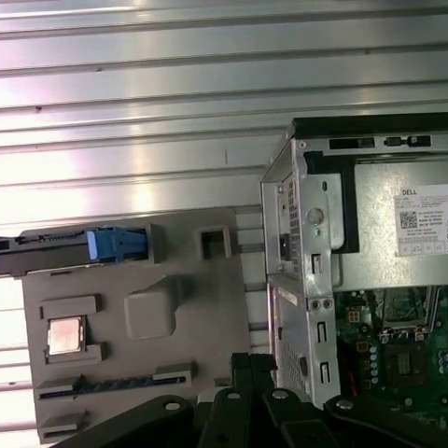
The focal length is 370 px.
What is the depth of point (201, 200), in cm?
38.0
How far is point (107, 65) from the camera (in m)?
0.385
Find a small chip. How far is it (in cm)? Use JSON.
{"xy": [65, 331], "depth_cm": 35.6}
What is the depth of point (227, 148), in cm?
38.4
